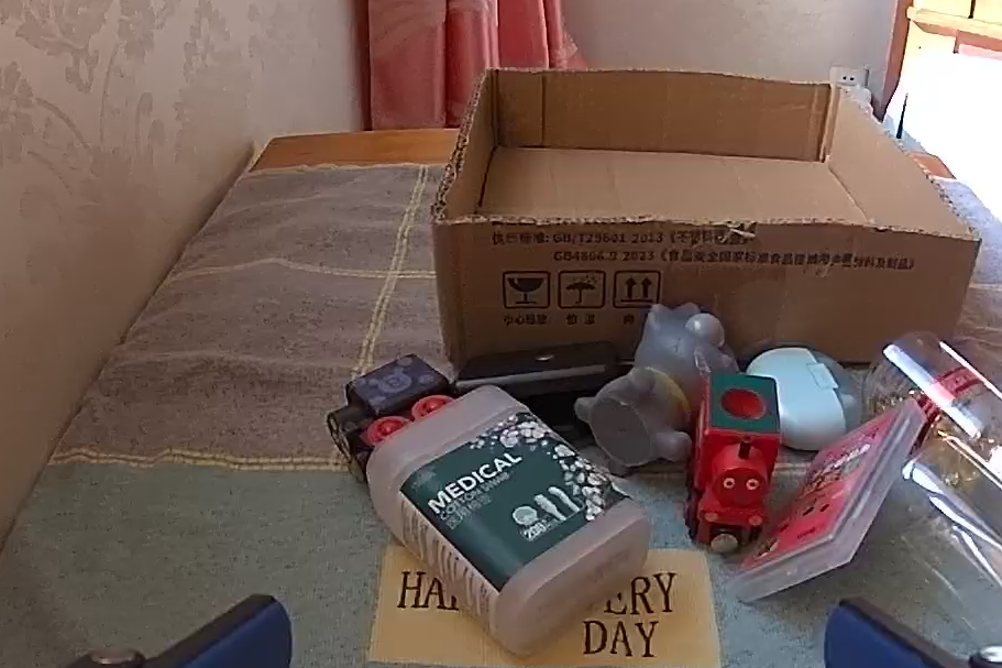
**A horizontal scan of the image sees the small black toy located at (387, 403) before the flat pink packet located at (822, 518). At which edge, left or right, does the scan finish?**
right

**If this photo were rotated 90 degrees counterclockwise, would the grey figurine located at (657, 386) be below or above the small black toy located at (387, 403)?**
above

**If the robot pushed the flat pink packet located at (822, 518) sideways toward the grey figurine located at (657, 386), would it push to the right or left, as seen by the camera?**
left

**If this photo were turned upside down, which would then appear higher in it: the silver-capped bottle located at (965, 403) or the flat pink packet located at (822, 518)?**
the flat pink packet

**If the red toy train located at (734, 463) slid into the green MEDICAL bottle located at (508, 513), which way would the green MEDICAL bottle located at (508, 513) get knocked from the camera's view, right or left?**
left

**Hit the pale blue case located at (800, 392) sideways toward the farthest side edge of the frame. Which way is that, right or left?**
left

